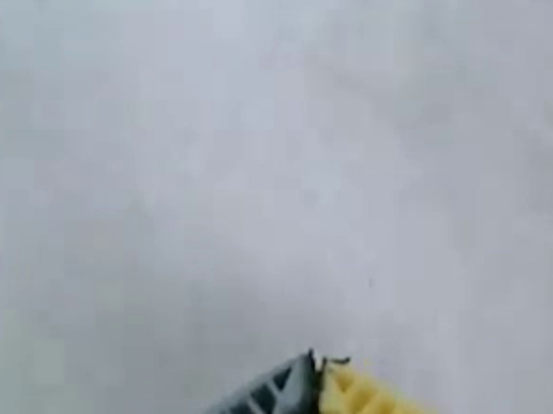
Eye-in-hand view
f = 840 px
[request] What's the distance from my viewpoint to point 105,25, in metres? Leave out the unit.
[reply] 0.226
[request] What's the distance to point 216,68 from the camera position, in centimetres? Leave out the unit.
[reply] 21.2
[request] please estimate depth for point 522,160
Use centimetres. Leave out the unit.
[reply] 18.2
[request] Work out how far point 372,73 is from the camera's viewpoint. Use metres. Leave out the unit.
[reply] 0.199
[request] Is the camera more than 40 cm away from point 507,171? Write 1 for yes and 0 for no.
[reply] 0
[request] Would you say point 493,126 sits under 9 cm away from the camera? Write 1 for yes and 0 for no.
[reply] 0
